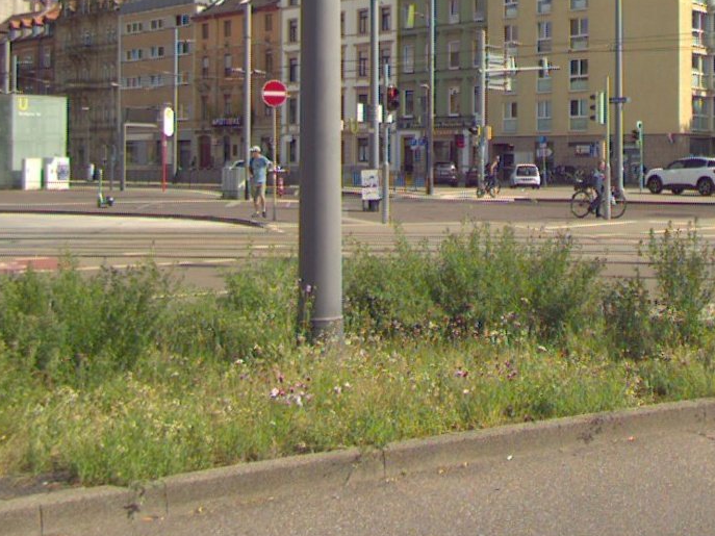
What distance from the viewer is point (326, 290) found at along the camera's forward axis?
266 inches

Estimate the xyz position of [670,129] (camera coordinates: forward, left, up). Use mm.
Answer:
(64567, -20228, 8487)

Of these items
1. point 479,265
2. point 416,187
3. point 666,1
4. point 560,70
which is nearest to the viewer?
point 479,265

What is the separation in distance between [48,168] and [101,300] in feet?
141

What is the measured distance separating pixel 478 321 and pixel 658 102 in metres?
60.9

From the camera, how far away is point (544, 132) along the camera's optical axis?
71.4 meters

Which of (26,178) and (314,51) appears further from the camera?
(26,178)

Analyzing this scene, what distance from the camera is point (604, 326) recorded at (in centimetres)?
729

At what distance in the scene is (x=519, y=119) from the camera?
7264 centimetres

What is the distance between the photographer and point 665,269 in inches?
311

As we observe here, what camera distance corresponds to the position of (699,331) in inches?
299

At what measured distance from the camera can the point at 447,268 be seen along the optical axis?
8.16 meters

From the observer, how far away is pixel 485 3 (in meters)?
74.1

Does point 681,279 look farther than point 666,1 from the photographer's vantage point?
No

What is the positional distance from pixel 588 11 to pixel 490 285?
2522 inches

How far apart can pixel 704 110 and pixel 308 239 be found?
65.9 metres

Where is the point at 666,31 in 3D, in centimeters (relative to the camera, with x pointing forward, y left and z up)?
(6401, -1999, 1454)

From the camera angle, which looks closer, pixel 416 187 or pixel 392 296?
pixel 392 296

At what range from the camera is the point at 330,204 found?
6.73 meters

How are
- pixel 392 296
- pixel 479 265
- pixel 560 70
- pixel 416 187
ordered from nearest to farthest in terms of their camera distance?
pixel 392 296
pixel 479 265
pixel 416 187
pixel 560 70

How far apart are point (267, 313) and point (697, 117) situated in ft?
214

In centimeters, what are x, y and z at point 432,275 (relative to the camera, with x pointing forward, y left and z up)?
(840, -62, -5)

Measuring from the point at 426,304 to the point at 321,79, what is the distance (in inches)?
71.9
